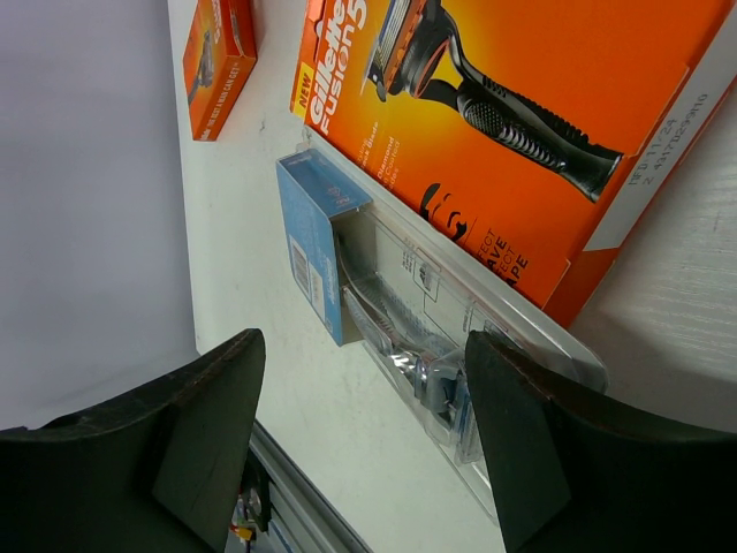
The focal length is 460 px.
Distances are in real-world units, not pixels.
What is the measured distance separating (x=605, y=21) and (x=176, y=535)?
14.2 cm

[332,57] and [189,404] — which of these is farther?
[332,57]

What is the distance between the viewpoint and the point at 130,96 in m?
0.713

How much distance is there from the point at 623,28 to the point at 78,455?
130 mm

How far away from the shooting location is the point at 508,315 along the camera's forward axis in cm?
13.5

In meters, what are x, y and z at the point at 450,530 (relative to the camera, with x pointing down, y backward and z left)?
(0.120, -0.212, -0.040)

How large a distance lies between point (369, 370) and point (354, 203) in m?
0.111

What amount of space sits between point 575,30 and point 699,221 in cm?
5.7

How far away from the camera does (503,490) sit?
109mm

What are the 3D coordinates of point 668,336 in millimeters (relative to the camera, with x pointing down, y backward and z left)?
(17, -122, -82)

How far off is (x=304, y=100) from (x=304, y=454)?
0.272 meters

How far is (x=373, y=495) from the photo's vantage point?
0.899ft

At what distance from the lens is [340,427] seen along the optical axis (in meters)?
0.306

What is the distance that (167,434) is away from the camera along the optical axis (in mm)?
79

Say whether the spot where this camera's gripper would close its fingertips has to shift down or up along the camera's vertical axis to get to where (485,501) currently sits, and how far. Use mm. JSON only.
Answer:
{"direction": "down", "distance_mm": 75}

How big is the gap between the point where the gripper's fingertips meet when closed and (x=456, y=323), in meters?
0.036

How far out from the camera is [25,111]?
64.6cm

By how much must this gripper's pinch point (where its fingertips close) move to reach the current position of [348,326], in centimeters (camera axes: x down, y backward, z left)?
(0.7, -7.6, 0.6)

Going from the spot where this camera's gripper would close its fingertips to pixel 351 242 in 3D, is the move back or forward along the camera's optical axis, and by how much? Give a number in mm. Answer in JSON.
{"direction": "forward", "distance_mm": 60}

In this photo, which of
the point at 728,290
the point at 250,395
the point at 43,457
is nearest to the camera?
the point at 43,457

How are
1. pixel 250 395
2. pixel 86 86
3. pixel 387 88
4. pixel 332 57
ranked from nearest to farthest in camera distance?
pixel 250 395 < pixel 387 88 < pixel 332 57 < pixel 86 86

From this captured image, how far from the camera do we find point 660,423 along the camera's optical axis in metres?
0.070

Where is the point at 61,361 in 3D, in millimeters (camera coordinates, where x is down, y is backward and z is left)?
(133, -694, 471)

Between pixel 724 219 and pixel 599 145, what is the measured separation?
0.035m

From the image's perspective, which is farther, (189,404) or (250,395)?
(250,395)

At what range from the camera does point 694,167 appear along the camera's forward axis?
0.369 ft

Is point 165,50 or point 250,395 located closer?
point 250,395
